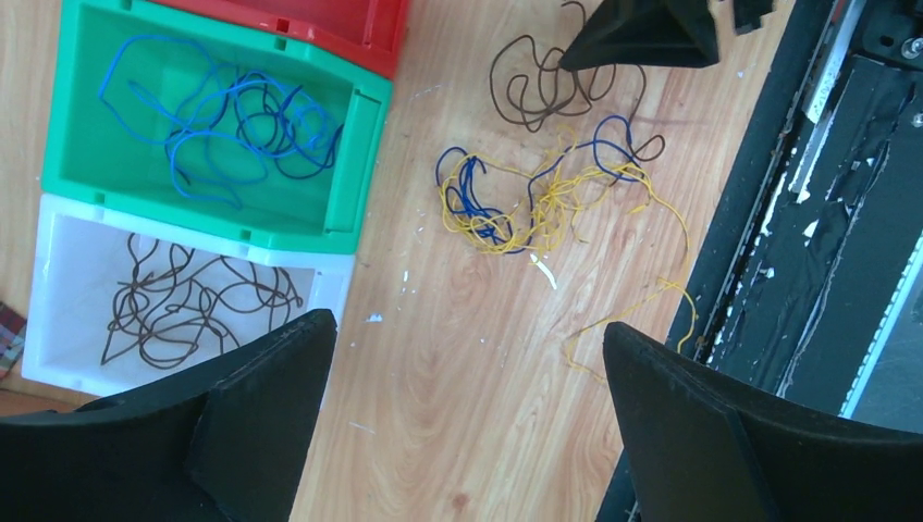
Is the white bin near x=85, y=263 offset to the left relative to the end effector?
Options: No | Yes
Yes
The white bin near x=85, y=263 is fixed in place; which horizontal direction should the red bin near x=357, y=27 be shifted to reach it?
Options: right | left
left
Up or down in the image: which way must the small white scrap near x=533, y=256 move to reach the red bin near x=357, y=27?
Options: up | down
up
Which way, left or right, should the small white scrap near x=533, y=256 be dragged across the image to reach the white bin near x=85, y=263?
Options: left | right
left
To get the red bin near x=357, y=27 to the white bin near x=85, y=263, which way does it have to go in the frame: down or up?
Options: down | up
down
